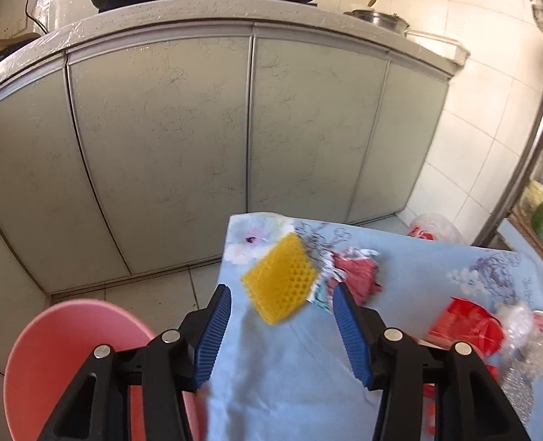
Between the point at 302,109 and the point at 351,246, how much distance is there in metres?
0.424

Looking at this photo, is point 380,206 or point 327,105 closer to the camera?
point 327,105

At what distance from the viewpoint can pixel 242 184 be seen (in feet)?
2.114

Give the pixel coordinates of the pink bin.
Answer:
(57, 359)

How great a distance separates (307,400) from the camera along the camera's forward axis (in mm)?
151

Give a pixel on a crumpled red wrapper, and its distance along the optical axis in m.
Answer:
[355, 275], 0.198 m

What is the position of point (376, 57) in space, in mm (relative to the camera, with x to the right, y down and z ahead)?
(278, -448, 518)

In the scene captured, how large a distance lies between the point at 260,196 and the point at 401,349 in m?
0.646

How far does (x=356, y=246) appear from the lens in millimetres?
272

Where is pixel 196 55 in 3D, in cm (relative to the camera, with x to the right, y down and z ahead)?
(-15.4, -32.9, 39.5)

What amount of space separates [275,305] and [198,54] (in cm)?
47.4

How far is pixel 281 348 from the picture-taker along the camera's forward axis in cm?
18.6

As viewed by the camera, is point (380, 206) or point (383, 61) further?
point (380, 206)

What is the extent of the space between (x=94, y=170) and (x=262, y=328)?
51.6 cm

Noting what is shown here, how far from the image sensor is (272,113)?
0.545 m

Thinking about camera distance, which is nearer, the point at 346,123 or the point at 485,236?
the point at 485,236

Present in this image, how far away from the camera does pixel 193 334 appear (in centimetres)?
7.8

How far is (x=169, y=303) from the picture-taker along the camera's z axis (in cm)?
69.7

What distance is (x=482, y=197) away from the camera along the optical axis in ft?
2.185

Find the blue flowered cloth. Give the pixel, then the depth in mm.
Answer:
(425, 268), 255 mm
